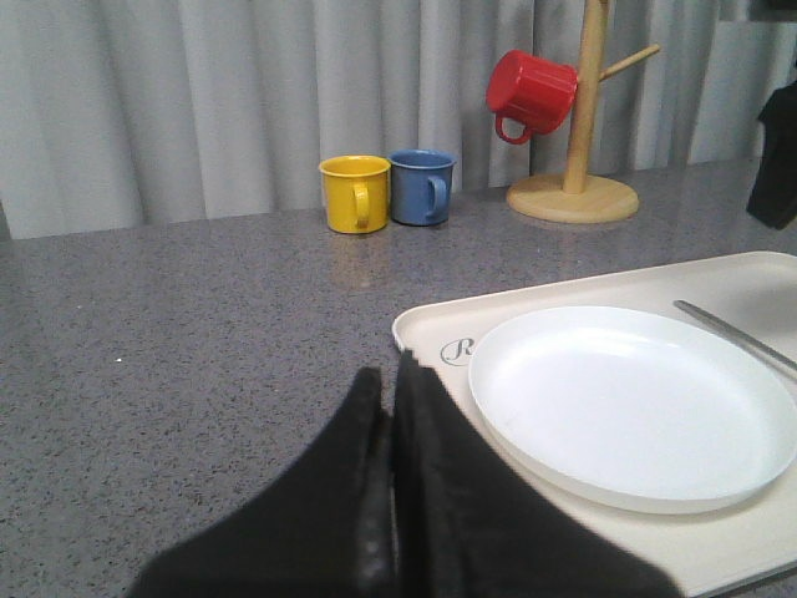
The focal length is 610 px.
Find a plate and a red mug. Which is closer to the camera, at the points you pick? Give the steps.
Plate: at (635, 410), depth ≈ 37.0 cm
Red mug: at (529, 90), depth ≈ 61.9 cm
Compare the depths: 37.0 < 61.9
Closer to the camera: plate
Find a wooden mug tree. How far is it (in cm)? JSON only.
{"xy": [574, 196], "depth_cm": 71.3}
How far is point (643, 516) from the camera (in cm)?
29.9
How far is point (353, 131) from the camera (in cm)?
70.3
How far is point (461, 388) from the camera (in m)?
0.40
